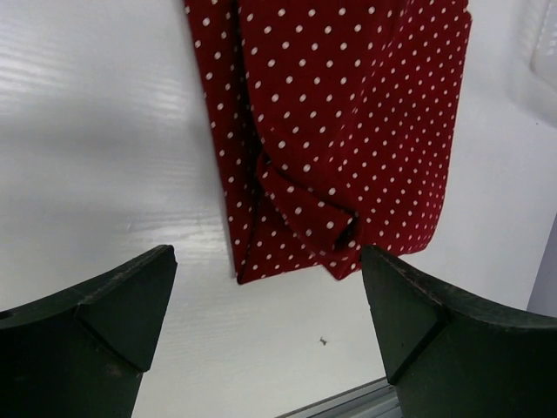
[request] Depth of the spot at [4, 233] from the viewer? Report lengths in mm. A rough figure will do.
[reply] approx. 167 mm
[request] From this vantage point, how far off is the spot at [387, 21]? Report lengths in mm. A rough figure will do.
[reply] approx. 207 mm
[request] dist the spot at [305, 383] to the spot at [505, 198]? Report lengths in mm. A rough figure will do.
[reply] approx. 374 mm
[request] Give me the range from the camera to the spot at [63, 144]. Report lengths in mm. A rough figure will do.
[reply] approx. 172 mm
